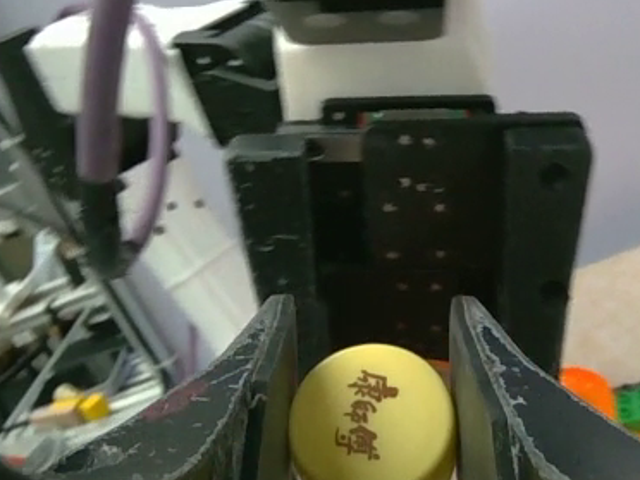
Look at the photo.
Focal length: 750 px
- How far off is pixel <296, 7> from whoever took this picture?
A. 26.5 cm
B. 10.9 cm
C. 17.0 cm
D. 7.0 cm
- C. 17.0 cm
- How far is pixel <260, 123> from where the picture was taken?
A. 62.2 cm
B. 32.0 cm
- B. 32.0 cm
- I want to know how far pixel <375, 66> is from the camera.
A. 20.1 cm
B. 14.1 cm
- A. 20.1 cm
- Find which of pixel <475, 315> and pixel <563, 245> lies farther from the camera.
A. pixel <475, 315>
B. pixel <563, 245>
- B. pixel <563, 245>
- Report the depth value at pixel <405, 49>.
A. 19.7 cm
B. 33.6 cm
- A. 19.7 cm
- What distance separates pixel <475, 315> from pixel <375, 66>?
A. 26.6 cm
B. 9.6 cm
C. 5.7 cm
D. 16.0 cm
- B. 9.6 cm
- If you stretched a string from pixel <260, 123> straight to pixel <563, 245>, how long would it be?
A. 24.5 cm
B. 16.5 cm
- B. 16.5 cm
- So how far away from us is pixel <449, 238> in this picture?
A. 110.1 cm
B. 21.4 cm
C. 37.0 cm
D. 63.8 cm
- B. 21.4 cm
